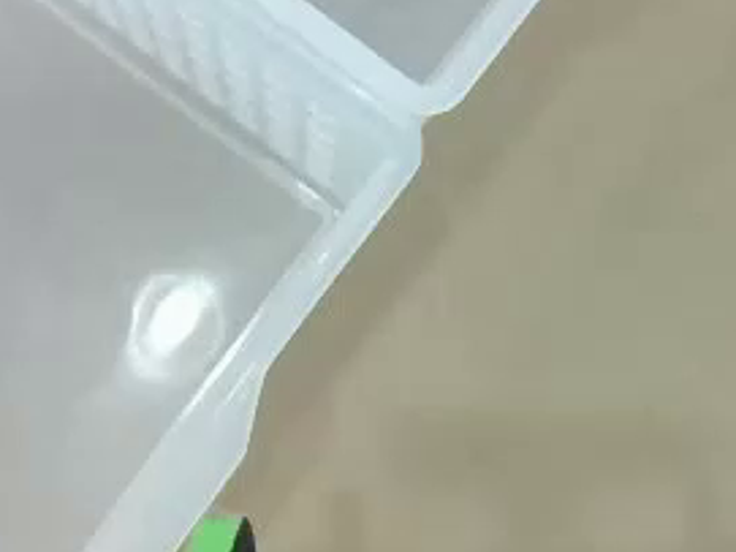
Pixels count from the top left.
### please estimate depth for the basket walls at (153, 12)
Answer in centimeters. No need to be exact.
23 cm

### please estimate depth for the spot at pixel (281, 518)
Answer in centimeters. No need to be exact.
25 cm

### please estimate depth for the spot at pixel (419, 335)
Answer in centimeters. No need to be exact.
26 cm

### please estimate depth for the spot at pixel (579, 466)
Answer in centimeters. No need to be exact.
26 cm

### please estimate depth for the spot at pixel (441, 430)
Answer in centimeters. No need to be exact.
26 cm

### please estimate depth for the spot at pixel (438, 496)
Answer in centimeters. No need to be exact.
26 cm

